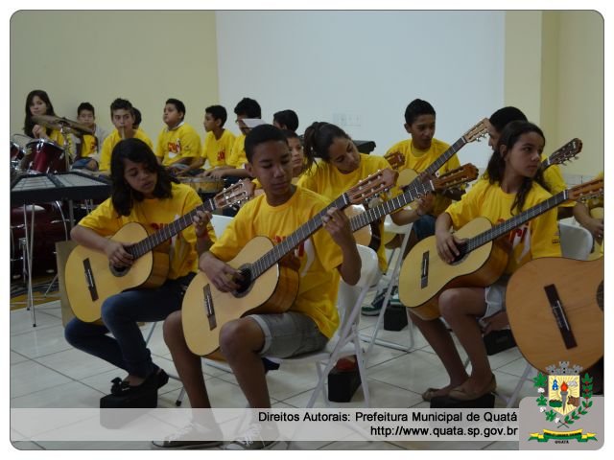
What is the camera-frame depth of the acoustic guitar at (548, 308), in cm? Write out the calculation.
Opposite edges: (549, 257), (549, 373)
Real size across the line of sight ≈ 35.2 cm
Size in the image = 373 - 257 = 116 px
Focal length ≈ 720 px
Distance = focal length × real size / size in the image = 720 × 35.2 / 116 = 218.5 cm
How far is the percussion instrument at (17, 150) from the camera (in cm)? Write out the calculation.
Opposite edges: (12, 140), (12, 161)
Real size across the line of sight ≈ 14.7 cm
Size in the image = 161 - 140 = 21 px
Distance = focal length × real size / size in the image = 720 × 14.7 / 21 = 504.0 cm
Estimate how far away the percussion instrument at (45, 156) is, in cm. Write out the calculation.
Opposite edges: (25, 156), (65, 156)
Real size across the line of sight ≈ 26.1 cm
Size in the image = 65 - 25 = 40 px
Distance = focal length × real size / size in the image = 720 × 26.1 / 40 = 469.8 cm
